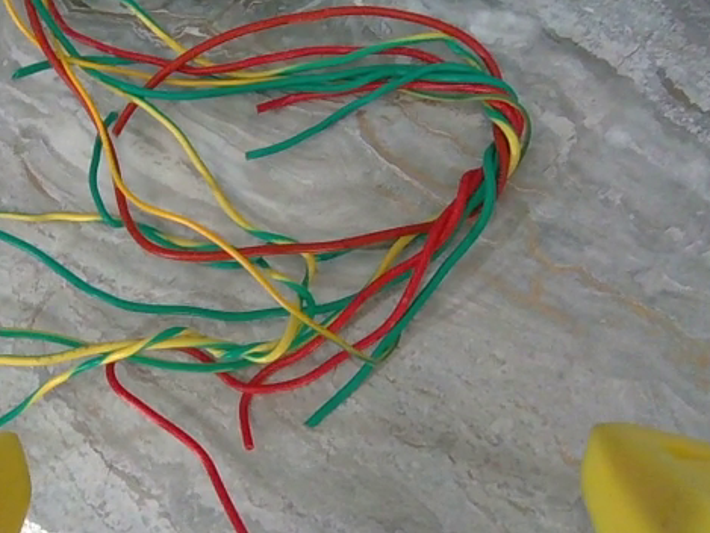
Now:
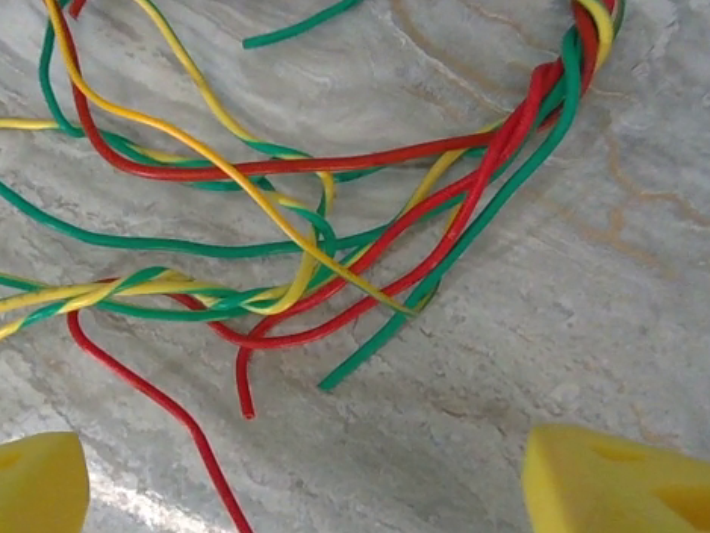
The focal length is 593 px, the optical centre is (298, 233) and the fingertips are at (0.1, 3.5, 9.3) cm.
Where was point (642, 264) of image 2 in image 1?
[557, 322]
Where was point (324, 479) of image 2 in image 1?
[310, 501]
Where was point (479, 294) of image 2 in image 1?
[431, 348]
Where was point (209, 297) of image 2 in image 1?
[218, 350]
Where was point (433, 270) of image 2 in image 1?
[393, 328]
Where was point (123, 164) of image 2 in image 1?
[152, 247]
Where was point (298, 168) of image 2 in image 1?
[287, 251]
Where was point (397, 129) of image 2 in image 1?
[364, 219]
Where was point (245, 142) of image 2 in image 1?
[246, 231]
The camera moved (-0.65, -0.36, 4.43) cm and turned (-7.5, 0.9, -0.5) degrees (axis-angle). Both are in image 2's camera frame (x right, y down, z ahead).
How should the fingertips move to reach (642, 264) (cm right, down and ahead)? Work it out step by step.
Same point in image 1: (557, 322)
Lens distortion: small
With the camera's turn undone = (557, 322) rotated by (7.5, -0.9, 0.5) degrees = (543, 246)
Disparity in x = 543 − 642 = -99 px
Pixels from centre = 543 − 298 = 245 px
Depth = (focal length × move right − pixels from centre × move ahead) / disparity = (593 × (-0.65) − 245 × 4.43) / (-99) = (-385.45 − 1085.35) / (-99) = -1470.8 / (-99) = 14.9 cm
Right of the camera = (x − centre x) × depth / focal length = (642 − 298) × 14.9 / 593 = 8.6 cm
Down from the camera = (y − centre y) × depth / focal length = (264 − 233) × 14.9 / 593 = 0.8 cm
Offset = (right, down, depth) − fingertips = (8.6, 0.8, 14.9) − (0.1, 3.5, 9.3) = (8.5, -2.7, 5.6) cm
Is that point where the fingertips would close? no
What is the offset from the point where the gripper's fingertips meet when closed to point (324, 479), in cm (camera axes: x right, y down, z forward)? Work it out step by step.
Same point in image 1: (310, 501)
Lens distortion: small
With the camera's turn undone = (310, 501) rotated by (7.5, -0.9, 0.5) degrees = (298, 412)
Disparity in y = 412 − 479 = -67 px
Pixels from centre = 412 − 233 = 179 px
Depth = (focal length × move down − pixels from centre × move ahead) / disparity = (593 × (-0.36) − 179 × 4.43) / (-67) = (-213.48 − 792.97) / (-67) = -1006.45 / (-67) = 15.0 cm
Right of the camera = (x − centre x) × depth / focal length = (324 − 298) × 15.0 / 593 = 0.7 cm
Down from the camera = (y − centre y) × depth / focal length = (479 − 233) × 15.0 / 593 = 6.2 cm
Offset = (right, down, depth) − fingertips = (0.7, 6.2, 15.0) − (0.1, 3.5, 9.3) = (0.6, 2.7, 5.7) cm
Is that point where the fingertips would close? no
